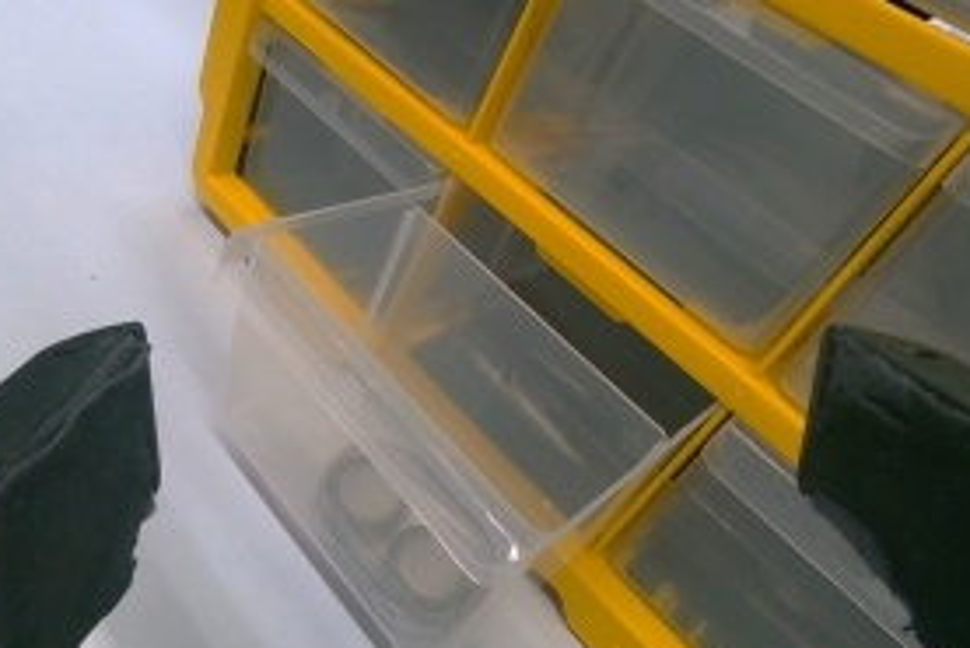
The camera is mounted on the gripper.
Looking at the drawer at pixel (726,141), how wide is it? Use cm. Reply in plain English.
The estimated width of the drawer at pixel (726,141) is 7.9 cm.

Figure out the length of the drawer at pixel (726,141). Use cm. Reply in plain English.
The overall length of the drawer at pixel (726,141) works out to 11.1 cm.

